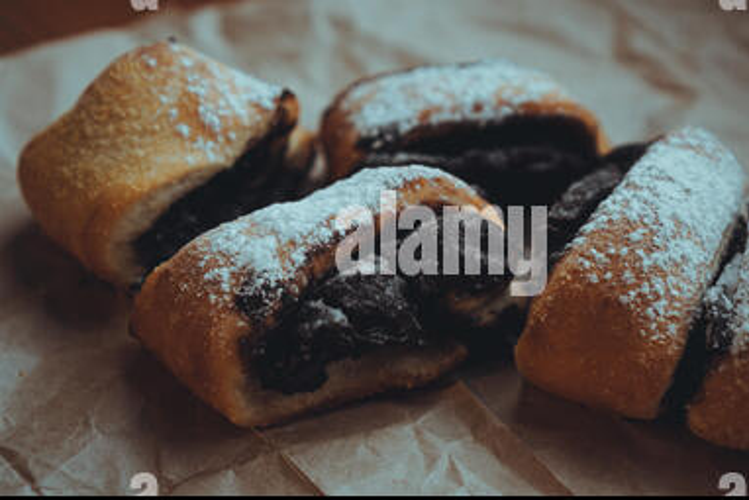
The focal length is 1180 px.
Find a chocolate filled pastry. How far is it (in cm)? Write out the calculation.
Location: (312, 304)
Endpoints: (148, 348), (500, 230)
Size in the image = √((500 - 148)² + (348 - 230)²) = 371 px
Physical size ≈ 6.8 cm
Distance = focal length × physical size / size in the image = 1180 × 6.8 / 371 = 21.6 cm
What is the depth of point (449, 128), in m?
0.253
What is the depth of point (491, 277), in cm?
22.3
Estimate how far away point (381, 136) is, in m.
0.251
